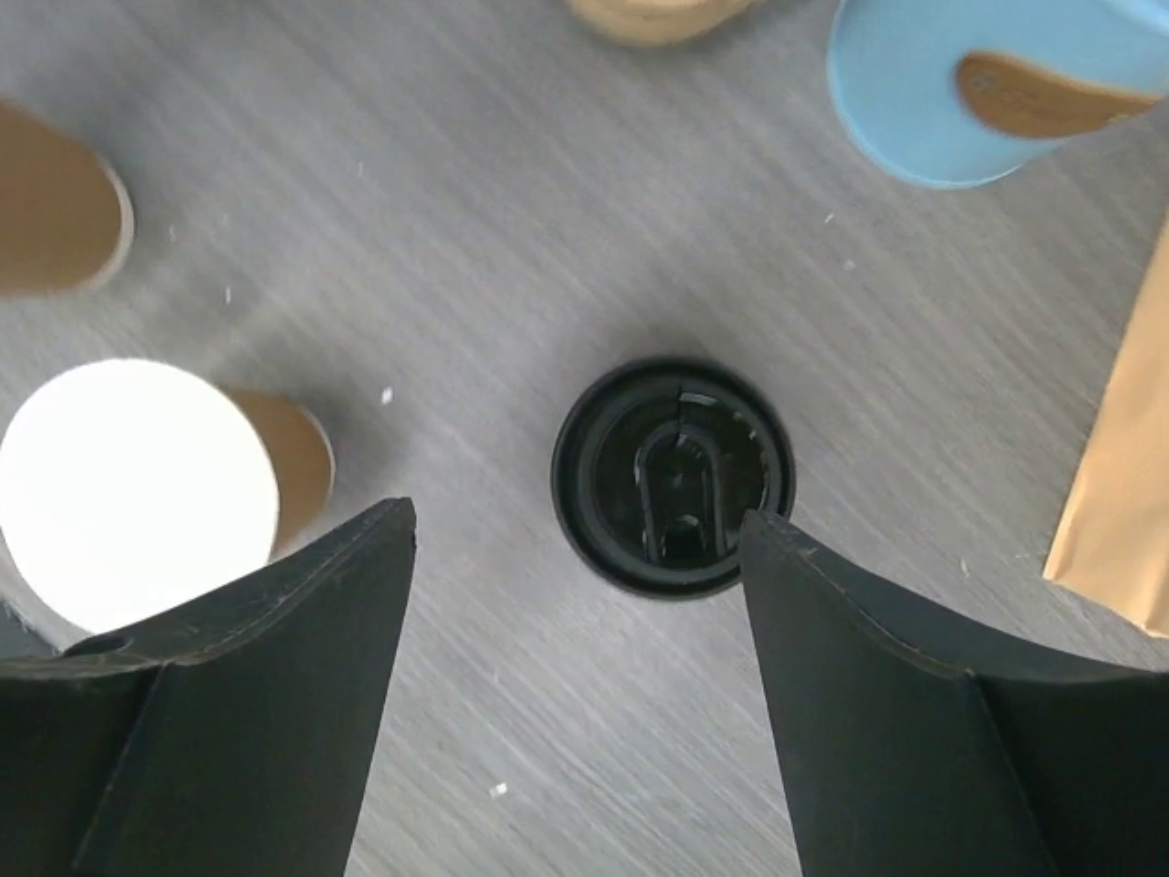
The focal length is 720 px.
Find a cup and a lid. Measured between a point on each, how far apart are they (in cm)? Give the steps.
Cup: at (952, 92), depth ≈ 23.1 cm
Lid: at (671, 448), depth ≈ 24.7 cm
Difference in the image plane ≈ 14.7 cm
Depth difference = 24.7 - 23.1 = 1.6 cm
Straight-line distance = √(difference in the image plane² + depth difference²) = √(14.7² + 1.6²) = 14.8 cm
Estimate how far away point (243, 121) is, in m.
0.299
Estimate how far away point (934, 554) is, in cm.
31.6
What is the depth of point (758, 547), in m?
0.131
